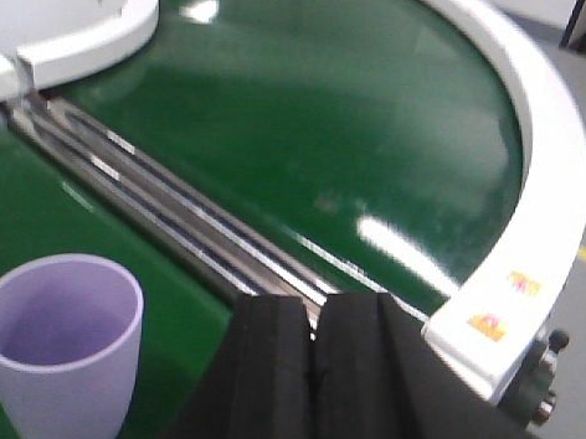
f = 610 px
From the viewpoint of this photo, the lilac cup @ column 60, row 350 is 0.367 m away.
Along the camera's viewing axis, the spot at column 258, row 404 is 0.086 m out.
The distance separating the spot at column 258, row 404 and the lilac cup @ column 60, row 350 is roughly 0.314 m.
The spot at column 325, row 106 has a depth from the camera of 0.718 m.
